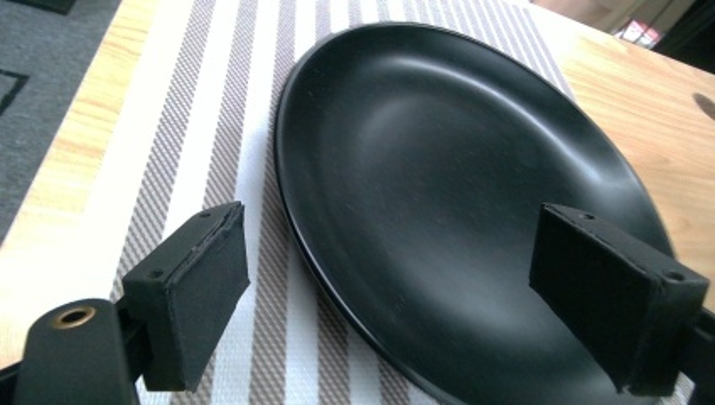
Operator: Is the plate at (456, 193) nearer than 0.11 m to the camera or not? Reply YES or NO.
Robot: NO
Operator: Is the spot at (464, 97) more distant from the camera than 0.28 m? Reply YES or NO.
Robot: NO
Operator: Give me the range from the camera to the spot at (61, 365). (in metres) Just the number.
Robot: 0.05
Operator: Check whether the distance from the camera to the spot at (690, 299) exceeds 0.027 m. Reply YES or NO.
Robot: YES
Operator: Who's closer to the camera, the spot at (493, 309) or the spot at (194, 235)?
Robot: spot at (194, 235)
Operator: what depth is the spot at (604, 284) at
(in metres) Just the number.
Robot: 0.08
